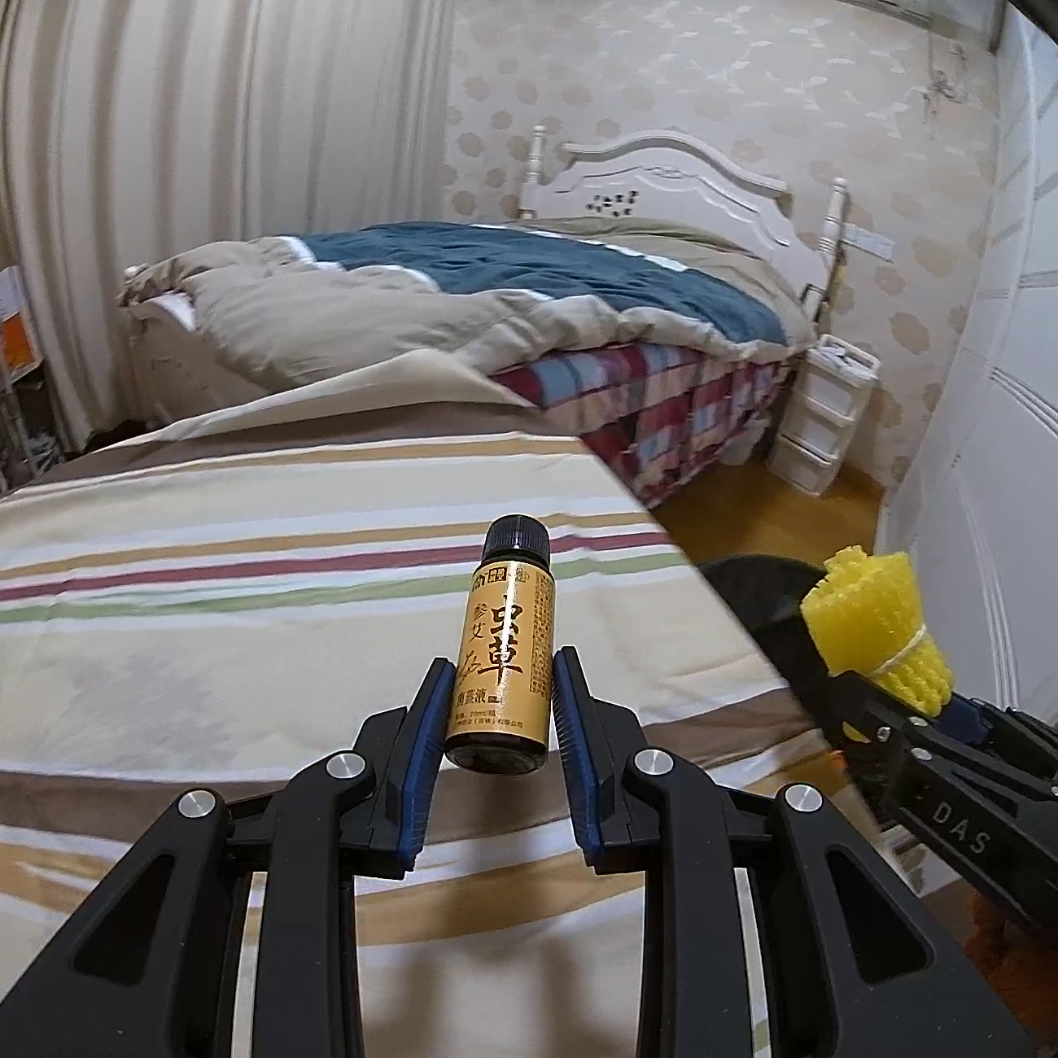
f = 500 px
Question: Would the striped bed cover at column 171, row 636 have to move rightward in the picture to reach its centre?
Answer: yes

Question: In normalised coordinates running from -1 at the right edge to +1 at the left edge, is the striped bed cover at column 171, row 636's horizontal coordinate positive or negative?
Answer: positive

